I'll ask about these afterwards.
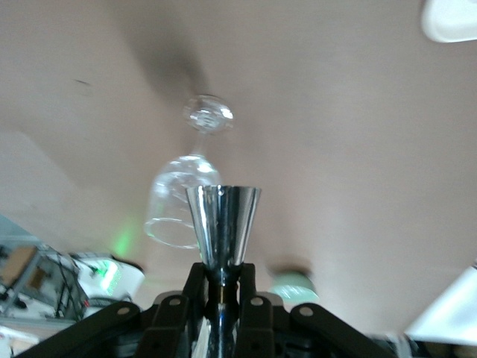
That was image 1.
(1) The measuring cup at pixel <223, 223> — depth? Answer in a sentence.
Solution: It's about 13.9 centimetres away.
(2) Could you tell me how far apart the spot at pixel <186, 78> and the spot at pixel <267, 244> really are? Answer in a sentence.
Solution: It's about 47.0 centimetres.
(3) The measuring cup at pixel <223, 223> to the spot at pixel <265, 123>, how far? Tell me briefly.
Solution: Close to 30.3 centimetres.
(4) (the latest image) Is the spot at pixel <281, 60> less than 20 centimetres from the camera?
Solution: no
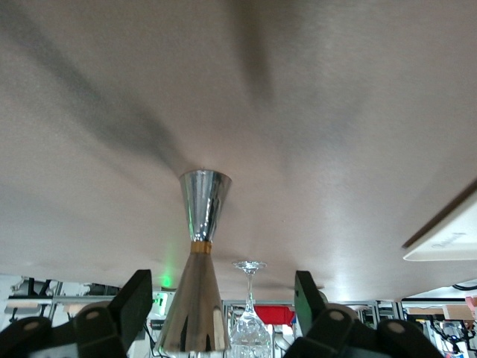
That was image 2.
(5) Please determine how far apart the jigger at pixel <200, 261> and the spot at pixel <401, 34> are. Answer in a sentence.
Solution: My estimate is 16.3 centimetres.
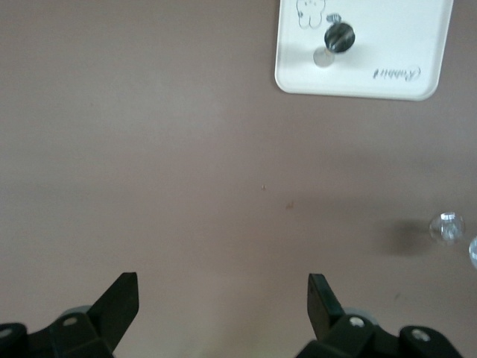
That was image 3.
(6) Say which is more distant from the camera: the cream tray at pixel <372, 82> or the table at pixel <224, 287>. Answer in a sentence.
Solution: The table lies farther out.
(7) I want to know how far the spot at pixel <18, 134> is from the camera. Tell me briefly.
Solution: Close to 63.3 centimetres.
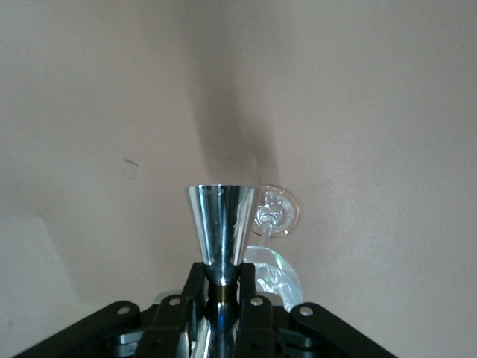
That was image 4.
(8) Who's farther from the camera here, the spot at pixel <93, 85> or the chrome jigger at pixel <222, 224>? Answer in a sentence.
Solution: The spot at pixel <93, 85> is further.
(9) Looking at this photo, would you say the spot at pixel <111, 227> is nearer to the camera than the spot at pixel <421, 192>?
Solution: no
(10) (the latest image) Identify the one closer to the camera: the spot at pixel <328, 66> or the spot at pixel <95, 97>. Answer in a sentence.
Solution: The closer one is the spot at pixel <328, 66>.
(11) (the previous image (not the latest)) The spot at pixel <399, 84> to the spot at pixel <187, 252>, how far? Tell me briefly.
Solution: ~55.7 centimetres
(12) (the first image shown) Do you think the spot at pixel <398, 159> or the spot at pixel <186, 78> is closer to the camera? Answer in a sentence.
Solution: The nearer one is the spot at pixel <186, 78>.
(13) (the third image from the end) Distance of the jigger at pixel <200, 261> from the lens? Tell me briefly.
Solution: Maybe 19.2 centimetres.
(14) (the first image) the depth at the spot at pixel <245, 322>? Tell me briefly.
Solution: Close to 10.1 centimetres.
